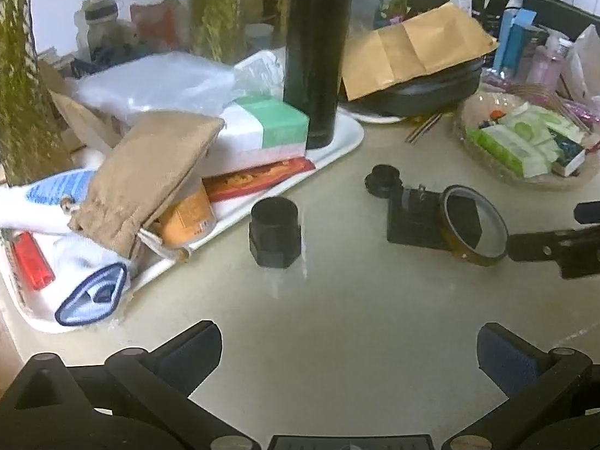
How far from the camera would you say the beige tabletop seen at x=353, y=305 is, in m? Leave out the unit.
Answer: 0.322
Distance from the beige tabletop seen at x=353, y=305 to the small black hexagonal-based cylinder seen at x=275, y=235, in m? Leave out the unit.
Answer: 0.084
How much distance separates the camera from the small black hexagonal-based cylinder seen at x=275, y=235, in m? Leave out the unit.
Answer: 0.317
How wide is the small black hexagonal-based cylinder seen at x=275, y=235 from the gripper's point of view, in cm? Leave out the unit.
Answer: 4.3
